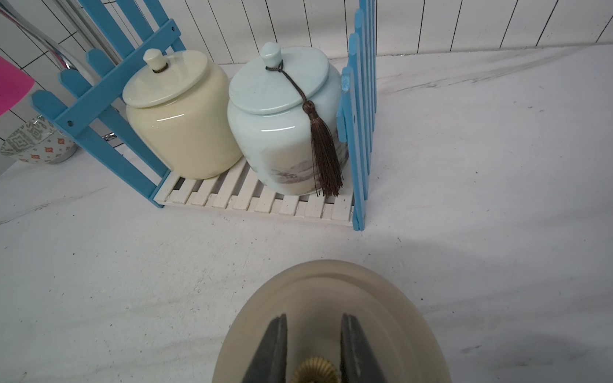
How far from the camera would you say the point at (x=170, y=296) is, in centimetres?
27.9
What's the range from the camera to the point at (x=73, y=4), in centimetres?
62.4
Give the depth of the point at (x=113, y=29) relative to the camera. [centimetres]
29.5
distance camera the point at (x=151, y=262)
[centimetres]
31.2
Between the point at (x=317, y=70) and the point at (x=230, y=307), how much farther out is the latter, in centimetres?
3.4
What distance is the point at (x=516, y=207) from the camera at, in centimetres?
24.8
